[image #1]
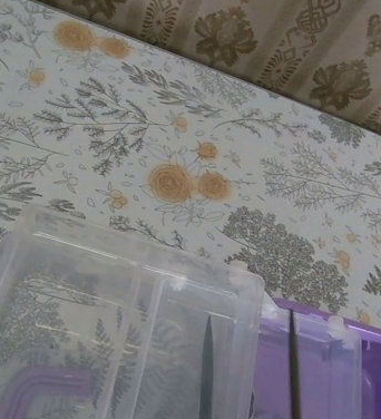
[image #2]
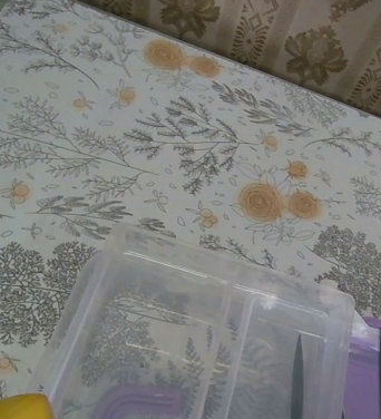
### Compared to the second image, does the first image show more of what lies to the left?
no

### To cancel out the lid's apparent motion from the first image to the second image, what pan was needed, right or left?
right

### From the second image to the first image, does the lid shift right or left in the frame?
left

